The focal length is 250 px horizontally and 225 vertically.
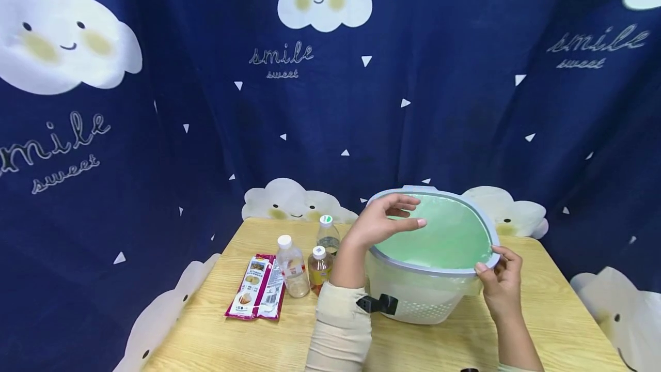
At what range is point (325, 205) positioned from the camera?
83.5 centimetres

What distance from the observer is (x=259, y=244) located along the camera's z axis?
83.9 cm

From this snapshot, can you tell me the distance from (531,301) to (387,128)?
58.5 cm

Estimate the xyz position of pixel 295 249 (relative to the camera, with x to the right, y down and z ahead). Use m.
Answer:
(-0.077, 0.168, 0.584)

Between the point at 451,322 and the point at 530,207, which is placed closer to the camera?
the point at 451,322

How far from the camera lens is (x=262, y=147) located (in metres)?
0.719

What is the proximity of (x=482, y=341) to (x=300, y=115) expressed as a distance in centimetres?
71.2

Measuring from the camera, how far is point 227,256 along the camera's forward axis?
0.798 meters

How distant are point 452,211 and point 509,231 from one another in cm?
36.5

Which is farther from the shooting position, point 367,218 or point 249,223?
point 249,223

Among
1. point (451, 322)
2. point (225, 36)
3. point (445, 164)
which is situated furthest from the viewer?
point (445, 164)

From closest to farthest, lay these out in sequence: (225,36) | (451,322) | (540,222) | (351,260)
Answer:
(351,260) → (225,36) → (451,322) → (540,222)

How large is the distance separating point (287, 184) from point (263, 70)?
0.377 metres

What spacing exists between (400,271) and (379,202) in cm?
15.4

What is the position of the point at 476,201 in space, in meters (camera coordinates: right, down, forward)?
(0.429, 0.052, 0.714)

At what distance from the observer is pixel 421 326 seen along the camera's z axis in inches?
22.82

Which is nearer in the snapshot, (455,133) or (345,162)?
(455,133)

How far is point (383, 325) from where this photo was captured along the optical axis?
58.0 cm

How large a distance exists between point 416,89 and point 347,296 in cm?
49.1

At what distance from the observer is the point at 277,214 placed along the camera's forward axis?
90.4 cm

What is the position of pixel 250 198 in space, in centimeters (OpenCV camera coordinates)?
(-27.4, 5.2, 88.5)

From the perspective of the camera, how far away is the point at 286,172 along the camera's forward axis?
2.528 feet

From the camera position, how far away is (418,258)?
2.011ft
